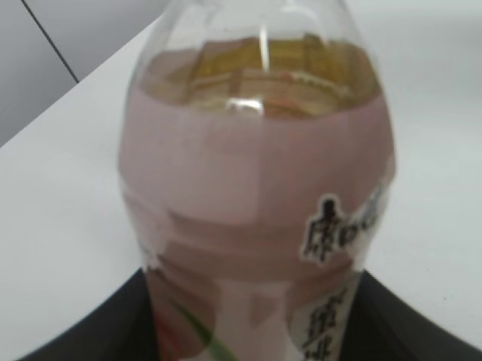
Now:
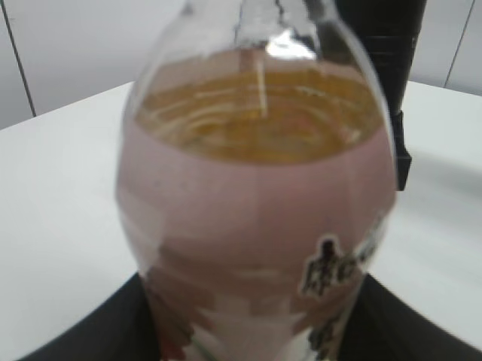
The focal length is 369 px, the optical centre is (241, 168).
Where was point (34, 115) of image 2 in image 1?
[77, 81]
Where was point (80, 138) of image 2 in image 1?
[120, 96]
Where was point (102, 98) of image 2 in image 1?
[128, 49]
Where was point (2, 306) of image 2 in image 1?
[98, 258]
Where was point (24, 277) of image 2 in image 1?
[108, 231]
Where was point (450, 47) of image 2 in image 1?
out of view
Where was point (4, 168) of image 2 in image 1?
[65, 140]
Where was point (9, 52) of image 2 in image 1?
[34, 27]
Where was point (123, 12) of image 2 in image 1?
out of view
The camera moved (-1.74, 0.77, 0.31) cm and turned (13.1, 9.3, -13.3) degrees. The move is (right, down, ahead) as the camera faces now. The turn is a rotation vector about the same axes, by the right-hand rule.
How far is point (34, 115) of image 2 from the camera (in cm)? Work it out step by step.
In image 1: (77, 81)
Lens distortion: small
Corrected for the turn = (77, 81) rotated by (-13.1, -9.3, 13.3) degrees = (25, 119)
Shift in x = 25 − 34 = -9 px, too small to triangulate
Depth ≈ 55.8 cm
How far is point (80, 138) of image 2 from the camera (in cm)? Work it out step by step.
In image 1: (120, 96)
Lens distortion: small
Corrected for the turn = (120, 96) rotated by (-13.1, -9.3, 13.3) degrees = (65, 145)
Shift in x = 65 − 80 = -15 px
Pixels from centre = 65 − 241 = -176 px
Depth = (focal length × move right − pixels from centre × move ahead) ÷ shift = (369 × (-1.74) − (-176) × 0.31) ÷ (-15) = (-642.06 − (-54.56)) ÷ (-15) = -587.5 ÷ (-15) = 39.2 cm
